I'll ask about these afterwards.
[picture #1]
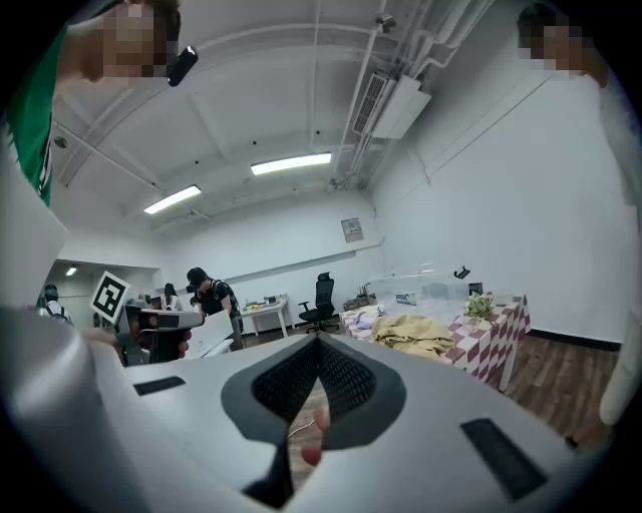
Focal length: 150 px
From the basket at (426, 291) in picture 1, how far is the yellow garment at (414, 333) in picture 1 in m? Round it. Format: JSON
{"estimate_m": 0.3}
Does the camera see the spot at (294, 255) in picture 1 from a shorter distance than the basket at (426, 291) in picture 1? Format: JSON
{"estimate": false}
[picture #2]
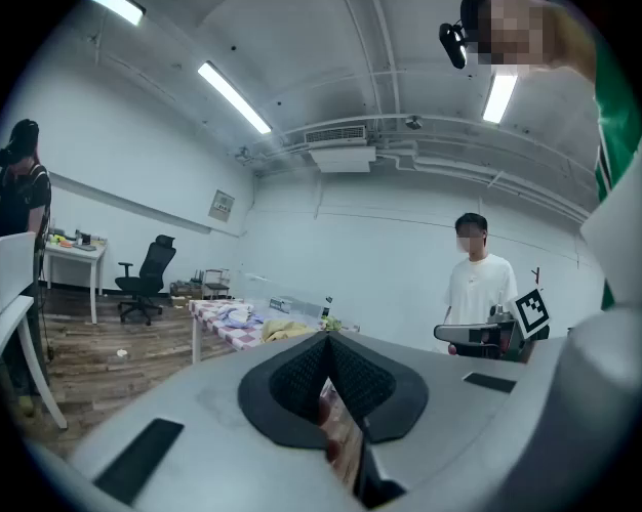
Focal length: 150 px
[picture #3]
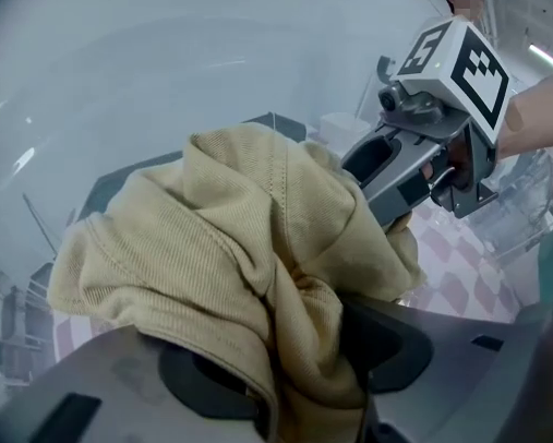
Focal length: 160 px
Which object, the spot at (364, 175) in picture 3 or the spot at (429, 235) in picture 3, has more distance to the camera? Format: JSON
{"estimate": "spot at (429, 235) in picture 3"}
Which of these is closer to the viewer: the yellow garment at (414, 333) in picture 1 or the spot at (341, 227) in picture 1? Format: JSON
{"estimate": "yellow garment at (414, 333) in picture 1"}
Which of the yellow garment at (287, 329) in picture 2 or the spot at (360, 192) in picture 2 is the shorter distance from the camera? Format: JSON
{"estimate": "yellow garment at (287, 329) in picture 2"}
